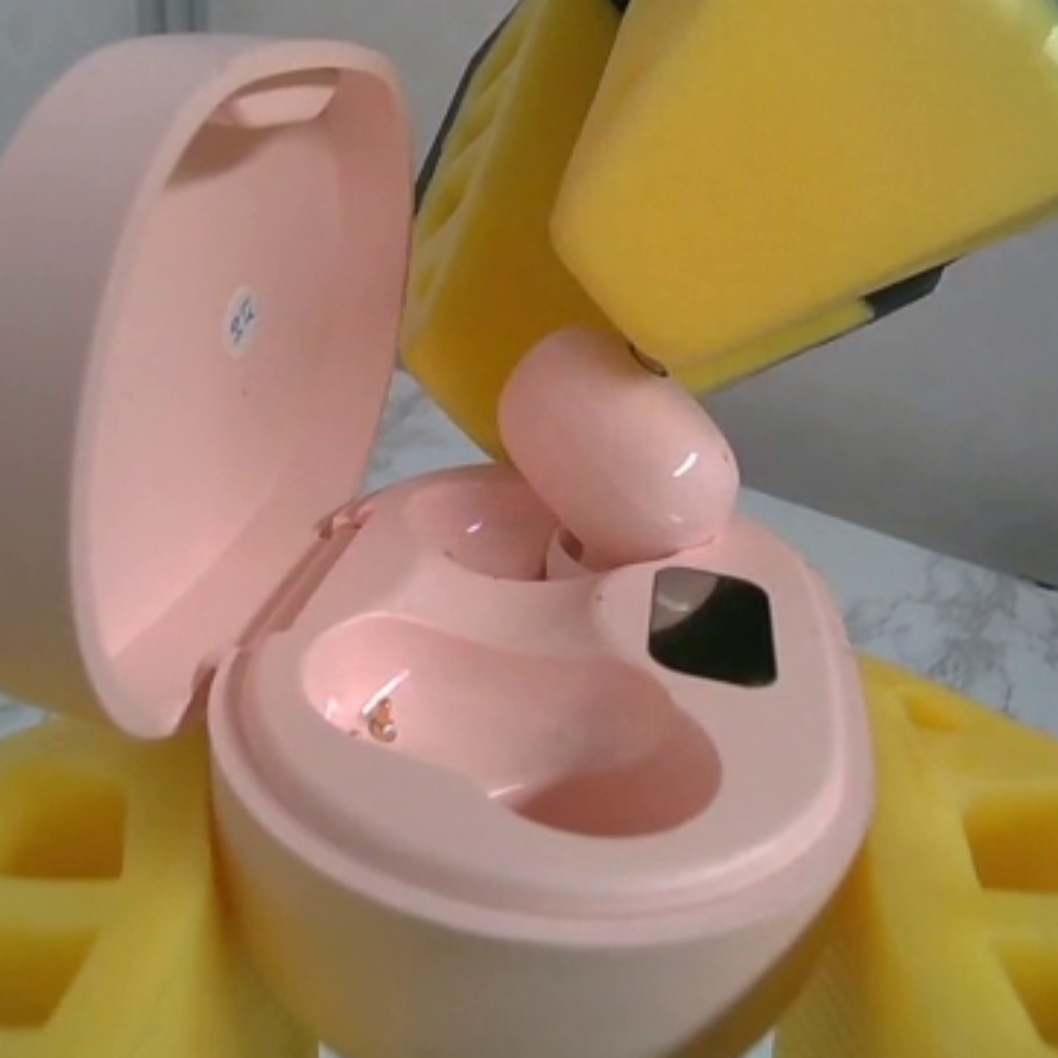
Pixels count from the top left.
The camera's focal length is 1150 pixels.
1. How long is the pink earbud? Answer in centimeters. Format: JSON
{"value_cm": 2.0}
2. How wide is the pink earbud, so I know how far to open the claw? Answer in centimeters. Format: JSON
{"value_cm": 1.4}
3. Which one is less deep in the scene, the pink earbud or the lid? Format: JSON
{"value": "lid"}
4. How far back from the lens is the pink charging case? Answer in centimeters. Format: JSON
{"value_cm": 6.1}
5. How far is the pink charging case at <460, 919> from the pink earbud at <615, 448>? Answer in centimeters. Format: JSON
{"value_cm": 3.8}
